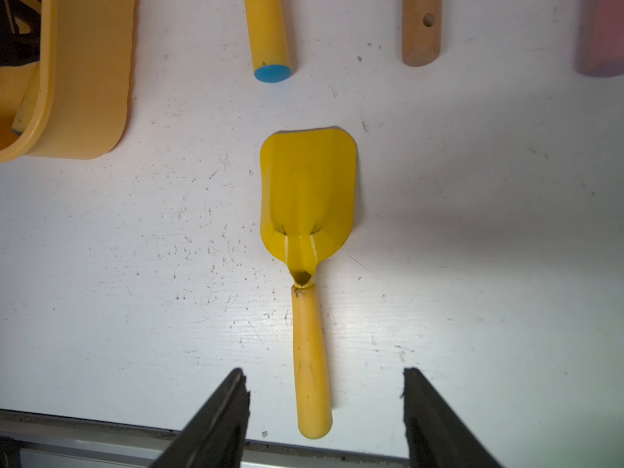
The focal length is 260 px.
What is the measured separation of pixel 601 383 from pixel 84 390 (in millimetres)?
408

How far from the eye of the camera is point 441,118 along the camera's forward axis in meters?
0.17

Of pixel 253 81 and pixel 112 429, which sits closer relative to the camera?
pixel 253 81

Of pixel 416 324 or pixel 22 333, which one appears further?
pixel 22 333

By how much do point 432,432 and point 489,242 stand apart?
0.453ft

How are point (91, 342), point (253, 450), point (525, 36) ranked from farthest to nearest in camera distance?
point (91, 342)
point (253, 450)
point (525, 36)

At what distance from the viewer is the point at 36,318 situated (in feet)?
0.85

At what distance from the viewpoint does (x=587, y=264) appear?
15.7 centimetres

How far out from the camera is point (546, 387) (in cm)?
16.7

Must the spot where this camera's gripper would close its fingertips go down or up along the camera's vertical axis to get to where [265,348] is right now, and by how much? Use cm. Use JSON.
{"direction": "down", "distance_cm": 3.4}

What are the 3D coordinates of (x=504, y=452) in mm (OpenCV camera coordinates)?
(132, 139, 175)

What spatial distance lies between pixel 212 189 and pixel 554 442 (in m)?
0.29

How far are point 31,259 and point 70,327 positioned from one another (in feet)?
0.23

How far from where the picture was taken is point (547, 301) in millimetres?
163

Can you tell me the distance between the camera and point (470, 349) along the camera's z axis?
176 mm

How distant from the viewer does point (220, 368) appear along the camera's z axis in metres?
0.22

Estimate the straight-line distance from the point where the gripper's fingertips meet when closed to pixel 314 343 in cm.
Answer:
8.1

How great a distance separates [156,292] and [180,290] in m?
0.02

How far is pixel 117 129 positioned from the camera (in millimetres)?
210

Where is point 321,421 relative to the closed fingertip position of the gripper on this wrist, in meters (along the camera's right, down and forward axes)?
(0.003, 0.068, 0.083)

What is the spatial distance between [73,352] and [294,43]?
31.8 cm

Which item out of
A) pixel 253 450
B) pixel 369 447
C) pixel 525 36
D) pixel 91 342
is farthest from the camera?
pixel 91 342

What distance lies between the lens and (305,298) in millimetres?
171

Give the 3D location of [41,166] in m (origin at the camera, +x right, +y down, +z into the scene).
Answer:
(-0.244, -0.057, 0.246)

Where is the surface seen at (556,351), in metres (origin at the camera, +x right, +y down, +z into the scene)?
(0.159, 0.071, 0.164)

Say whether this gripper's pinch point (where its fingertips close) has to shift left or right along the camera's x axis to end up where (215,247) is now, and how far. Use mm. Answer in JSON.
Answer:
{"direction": "left", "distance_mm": 80}
